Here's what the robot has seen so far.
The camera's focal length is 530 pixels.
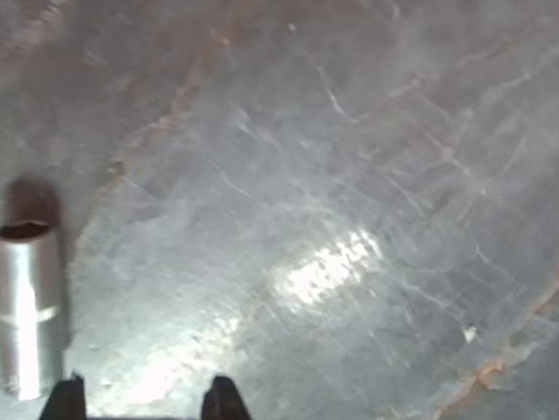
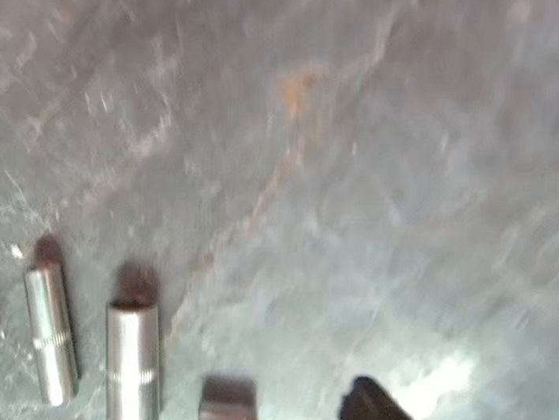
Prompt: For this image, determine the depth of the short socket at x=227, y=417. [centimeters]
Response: It's roughly 22.1 centimetres from the lens.

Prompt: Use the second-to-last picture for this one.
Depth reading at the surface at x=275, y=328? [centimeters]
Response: Approximately 18.8 centimetres.

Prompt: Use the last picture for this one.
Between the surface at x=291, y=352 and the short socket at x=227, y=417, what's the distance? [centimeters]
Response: Estimated: 3.4 centimetres.

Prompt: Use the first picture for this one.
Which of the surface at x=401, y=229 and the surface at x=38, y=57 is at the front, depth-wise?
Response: Should be the surface at x=38, y=57.

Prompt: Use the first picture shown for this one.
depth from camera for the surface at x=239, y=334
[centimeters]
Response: About 18.6 centimetres from the camera.

